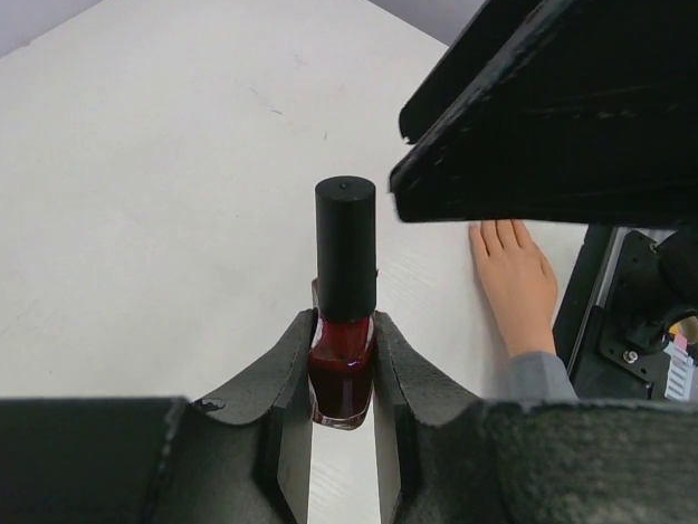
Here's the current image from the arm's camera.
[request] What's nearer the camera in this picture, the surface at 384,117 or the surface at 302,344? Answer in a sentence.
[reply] Of the surface at 302,344 and the surface at 384,117, the one nearer the lens is the surface at 302,344.
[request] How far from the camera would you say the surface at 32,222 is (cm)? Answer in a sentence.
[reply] The surface at 32,222 sits 42.2 cm from the camera.
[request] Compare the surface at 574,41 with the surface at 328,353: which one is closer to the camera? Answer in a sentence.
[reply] Measured from the camera, the closer of the surface at 574,41 and the surface at 328,353 is the surface at 574,41.
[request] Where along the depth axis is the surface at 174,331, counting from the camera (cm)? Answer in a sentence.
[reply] The depth of the surface at 174,331 is 40.3 cm.
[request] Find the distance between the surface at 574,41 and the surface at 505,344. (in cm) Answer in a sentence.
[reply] distance from the surface at 574,41 to the surface at 505,344 is roughly 42.7 cm
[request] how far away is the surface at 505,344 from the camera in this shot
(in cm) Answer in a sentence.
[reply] From the viewpoint of this photo, the surface at 505,344 is 46.2 cm away.
